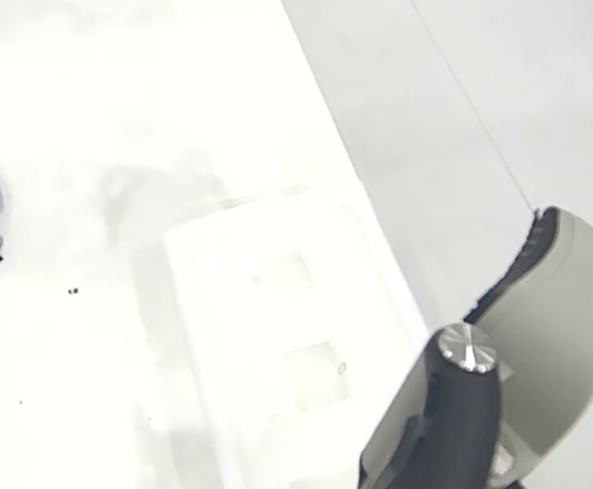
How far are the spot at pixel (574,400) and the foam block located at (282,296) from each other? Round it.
41 centimetres.
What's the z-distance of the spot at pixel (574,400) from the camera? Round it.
9 centimetres.
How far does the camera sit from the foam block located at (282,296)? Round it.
49 centimetres.
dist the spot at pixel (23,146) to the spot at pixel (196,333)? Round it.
27 centimetres.
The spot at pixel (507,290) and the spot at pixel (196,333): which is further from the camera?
The spot at pixel (196,333).
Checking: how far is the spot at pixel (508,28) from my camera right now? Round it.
152 centimetres.
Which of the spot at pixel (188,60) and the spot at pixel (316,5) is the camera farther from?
The spot at pixel (316,5).
